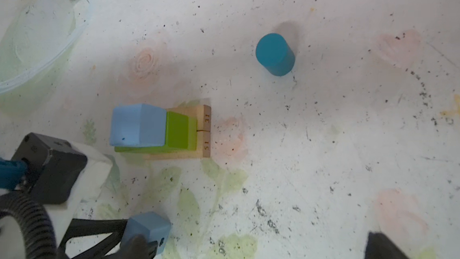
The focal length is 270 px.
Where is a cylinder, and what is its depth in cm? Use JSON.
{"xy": [274, 54], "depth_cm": 24.3}
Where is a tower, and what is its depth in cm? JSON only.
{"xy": [161, 131], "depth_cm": 22.8}
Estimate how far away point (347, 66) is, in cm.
24.8
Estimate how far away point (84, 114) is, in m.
0.362
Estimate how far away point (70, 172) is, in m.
0.166
